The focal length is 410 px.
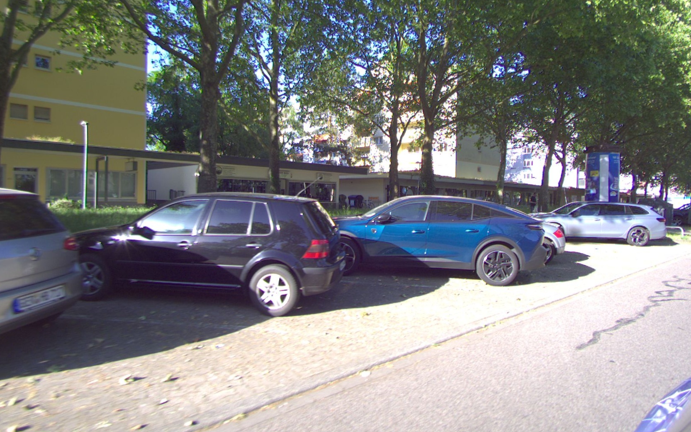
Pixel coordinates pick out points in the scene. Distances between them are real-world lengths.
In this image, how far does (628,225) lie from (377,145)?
46.6 meters

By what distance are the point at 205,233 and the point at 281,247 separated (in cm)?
100

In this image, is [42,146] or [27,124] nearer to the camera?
[42,146]

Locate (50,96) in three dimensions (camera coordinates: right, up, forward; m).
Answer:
(-16.63, 6.49, 22.73)

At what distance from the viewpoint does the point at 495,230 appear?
7.21 meters

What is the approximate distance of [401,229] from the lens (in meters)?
7.40

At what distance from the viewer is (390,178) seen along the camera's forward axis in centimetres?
2831

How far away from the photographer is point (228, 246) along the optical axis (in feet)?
16.6

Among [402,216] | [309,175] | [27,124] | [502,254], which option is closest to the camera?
[502,254]

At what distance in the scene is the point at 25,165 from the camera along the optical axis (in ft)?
74.2

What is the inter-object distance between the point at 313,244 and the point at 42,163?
24350 mm

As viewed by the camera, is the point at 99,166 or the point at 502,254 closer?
the point at 502,254

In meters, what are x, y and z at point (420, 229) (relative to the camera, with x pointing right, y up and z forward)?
(1.33, -0.23, 7.31)

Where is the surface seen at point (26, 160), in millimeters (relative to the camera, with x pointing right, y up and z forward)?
(-17444, 2905, 22191)

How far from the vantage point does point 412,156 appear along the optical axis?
55.0 meters

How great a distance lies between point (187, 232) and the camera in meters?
5.27

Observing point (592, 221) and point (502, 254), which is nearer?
point (502, 254)

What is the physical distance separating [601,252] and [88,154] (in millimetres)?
24156

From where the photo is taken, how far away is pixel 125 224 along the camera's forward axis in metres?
5.43

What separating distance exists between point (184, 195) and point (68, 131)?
76.2 feet

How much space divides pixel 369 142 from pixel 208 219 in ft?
186

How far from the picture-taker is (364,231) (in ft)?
24.5

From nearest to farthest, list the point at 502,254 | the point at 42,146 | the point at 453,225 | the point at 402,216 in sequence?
the point at 453,225
the point at 502,254
the point at 402,216
the point at 42,146
